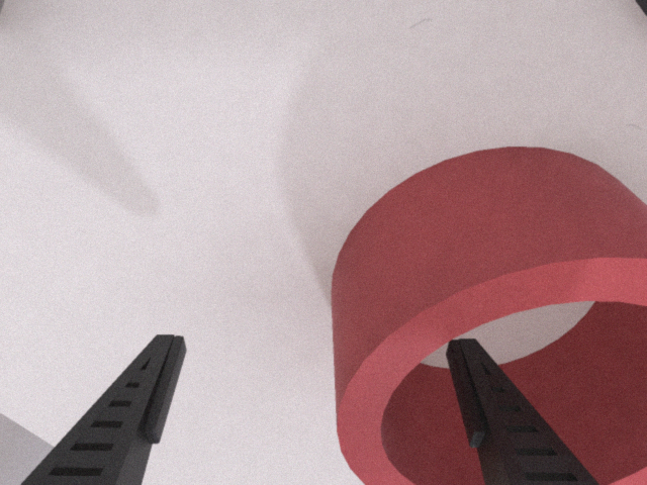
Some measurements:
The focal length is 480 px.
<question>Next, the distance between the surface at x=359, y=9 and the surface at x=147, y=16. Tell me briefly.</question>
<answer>Around 1.8 inches.</answer>
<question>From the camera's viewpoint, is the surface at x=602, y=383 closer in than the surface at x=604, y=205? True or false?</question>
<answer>False.</answer>
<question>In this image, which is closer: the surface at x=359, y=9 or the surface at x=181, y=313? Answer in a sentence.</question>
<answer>The closer one is the surface at x=359, y=9.</answer>
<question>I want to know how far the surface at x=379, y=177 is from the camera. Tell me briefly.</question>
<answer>5.1 inches or so.</answer>
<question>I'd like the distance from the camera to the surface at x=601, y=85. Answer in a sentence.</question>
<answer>It's 4.5 inches away.</answer>
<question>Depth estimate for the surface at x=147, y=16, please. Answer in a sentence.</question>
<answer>The surface at x=147, y=16 sits about 4.1 inches away.</answer>
